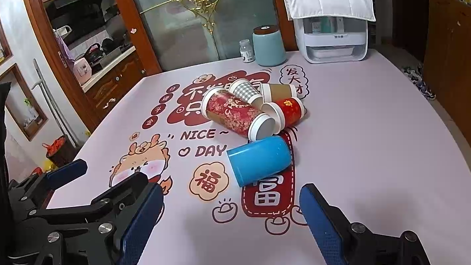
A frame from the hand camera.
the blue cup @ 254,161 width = 6.5 cm
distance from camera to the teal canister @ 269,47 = 65.4 cm
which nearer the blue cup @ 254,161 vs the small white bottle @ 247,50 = The blue cup
